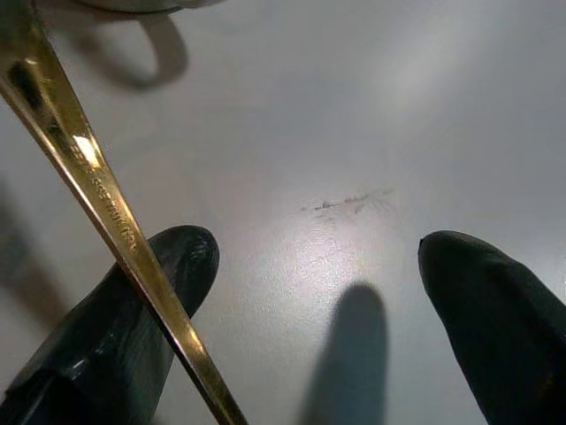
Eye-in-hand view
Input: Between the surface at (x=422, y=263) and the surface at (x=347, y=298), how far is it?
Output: about 2.9 cm
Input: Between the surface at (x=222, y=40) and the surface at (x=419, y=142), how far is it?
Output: about 8.9 cm
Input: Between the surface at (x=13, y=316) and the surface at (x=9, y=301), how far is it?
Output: about 0.4 cm
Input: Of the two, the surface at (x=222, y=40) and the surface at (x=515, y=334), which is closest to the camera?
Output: the surface at (x=515, y=334)
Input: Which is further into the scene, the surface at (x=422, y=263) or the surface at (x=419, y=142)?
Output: the surface at (x=419, y=142)
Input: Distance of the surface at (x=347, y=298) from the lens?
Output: about 11.6 cm
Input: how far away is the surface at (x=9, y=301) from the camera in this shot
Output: about 9.2 cm
